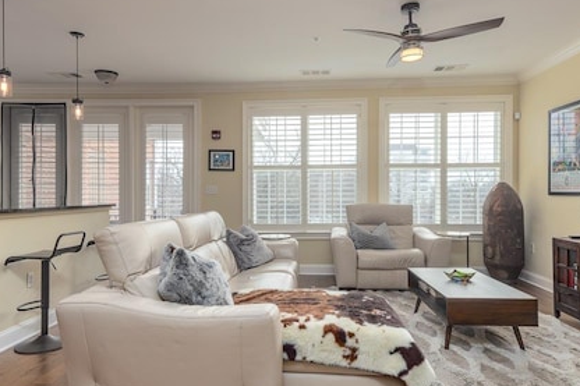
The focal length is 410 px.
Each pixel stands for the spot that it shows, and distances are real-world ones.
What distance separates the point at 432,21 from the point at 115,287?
3.52 metres

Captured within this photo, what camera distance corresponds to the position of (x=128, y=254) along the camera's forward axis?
2.06m

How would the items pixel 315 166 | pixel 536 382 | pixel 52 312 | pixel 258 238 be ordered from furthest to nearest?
1. pixel 315 166
2. pixel 258 238
3. pixel 52 312
4. pixel 536 382

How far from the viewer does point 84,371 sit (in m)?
1.67

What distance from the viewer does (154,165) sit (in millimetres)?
5954

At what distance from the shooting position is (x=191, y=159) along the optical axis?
5910mm

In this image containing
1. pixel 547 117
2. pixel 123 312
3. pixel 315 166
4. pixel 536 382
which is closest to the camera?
pixel 123 312

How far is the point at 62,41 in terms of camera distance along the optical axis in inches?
168

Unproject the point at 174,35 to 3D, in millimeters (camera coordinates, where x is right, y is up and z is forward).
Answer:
(-1125, 1514, 4164)

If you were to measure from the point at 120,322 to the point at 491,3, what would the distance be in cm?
368

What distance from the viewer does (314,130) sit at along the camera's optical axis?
5.84m

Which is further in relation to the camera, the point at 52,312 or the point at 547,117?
the point at 547,117

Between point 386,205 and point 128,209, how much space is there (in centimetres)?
362

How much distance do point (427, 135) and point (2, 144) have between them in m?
5.95

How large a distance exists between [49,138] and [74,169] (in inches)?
22.6

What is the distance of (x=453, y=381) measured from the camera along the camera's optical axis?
2.31 metres

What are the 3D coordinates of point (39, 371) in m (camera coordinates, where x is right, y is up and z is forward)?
(-1.61, -1.15, 2.53)

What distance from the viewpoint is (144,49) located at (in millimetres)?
4553

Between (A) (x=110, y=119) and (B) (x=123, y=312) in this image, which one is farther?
(A) (x=110, y=119)

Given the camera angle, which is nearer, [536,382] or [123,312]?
[123,312]

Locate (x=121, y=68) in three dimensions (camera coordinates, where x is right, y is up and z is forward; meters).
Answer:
(-2.07, 1.50, 5.21)

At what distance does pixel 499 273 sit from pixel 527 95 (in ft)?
7.66

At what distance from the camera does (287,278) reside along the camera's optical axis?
3.43m
